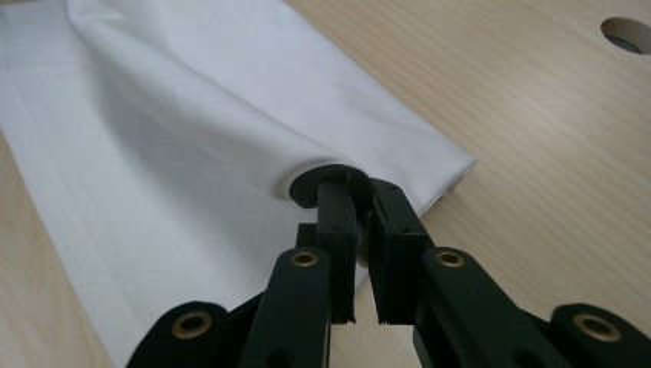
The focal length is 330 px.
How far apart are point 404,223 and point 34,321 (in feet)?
0.612

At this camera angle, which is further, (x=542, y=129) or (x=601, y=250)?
(x=542, y=129)

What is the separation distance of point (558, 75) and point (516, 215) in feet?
0.448

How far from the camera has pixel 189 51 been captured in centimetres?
24.1

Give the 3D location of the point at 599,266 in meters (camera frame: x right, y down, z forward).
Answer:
(0.152, 0.045, 0.183)

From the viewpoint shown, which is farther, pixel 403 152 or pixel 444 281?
pixel 403 152

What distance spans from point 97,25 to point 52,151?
0.276 feet

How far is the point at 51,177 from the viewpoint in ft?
0.654

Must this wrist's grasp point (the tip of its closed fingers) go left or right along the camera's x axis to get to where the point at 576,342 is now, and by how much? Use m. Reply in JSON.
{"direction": "right", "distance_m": 0.032}

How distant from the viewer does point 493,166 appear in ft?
0.697

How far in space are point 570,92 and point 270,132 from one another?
0.237 meters

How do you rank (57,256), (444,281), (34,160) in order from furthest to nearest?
(34,160), (57,256), (444,281)

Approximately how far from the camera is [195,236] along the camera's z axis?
18.8 centimetres

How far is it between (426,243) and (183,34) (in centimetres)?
24.9

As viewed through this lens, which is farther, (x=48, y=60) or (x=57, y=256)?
(x=48, y=60)

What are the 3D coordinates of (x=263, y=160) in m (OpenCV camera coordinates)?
(-0.025, -0.010, 0.137)

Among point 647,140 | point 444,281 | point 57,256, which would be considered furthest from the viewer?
point 647,140

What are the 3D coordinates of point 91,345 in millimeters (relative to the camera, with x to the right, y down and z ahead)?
(-109, 75, 155)

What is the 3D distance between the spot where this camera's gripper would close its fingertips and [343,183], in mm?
10

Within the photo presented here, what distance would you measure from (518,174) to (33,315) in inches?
10.96

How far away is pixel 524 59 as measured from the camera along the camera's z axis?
0.264m

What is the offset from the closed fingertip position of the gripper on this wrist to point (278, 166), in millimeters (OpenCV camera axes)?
(-27, -16, 20)

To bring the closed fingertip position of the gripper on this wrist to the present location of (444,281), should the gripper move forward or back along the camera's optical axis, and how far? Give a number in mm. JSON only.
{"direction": "back", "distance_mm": 47}

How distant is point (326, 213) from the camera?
0.086 metres

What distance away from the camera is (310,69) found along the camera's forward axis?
0.781 feet

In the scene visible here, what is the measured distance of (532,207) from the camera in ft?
0.652

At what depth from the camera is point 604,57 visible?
0.268 metres
